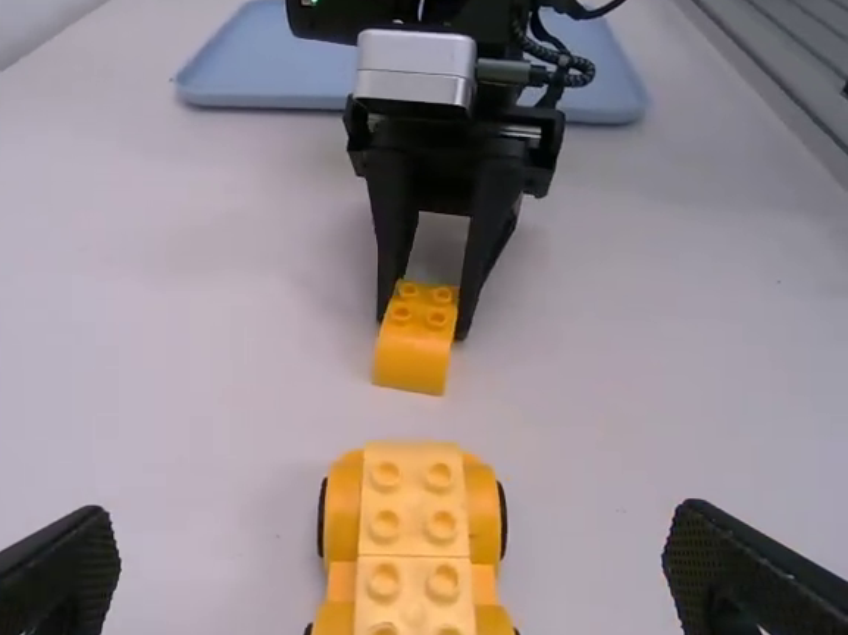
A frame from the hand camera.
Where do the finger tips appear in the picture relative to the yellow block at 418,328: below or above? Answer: below
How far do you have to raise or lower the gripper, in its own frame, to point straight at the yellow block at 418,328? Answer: down 38 mm
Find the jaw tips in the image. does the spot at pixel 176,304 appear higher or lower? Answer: higher
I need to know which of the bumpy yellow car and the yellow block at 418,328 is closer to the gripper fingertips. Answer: bumpy yellow car
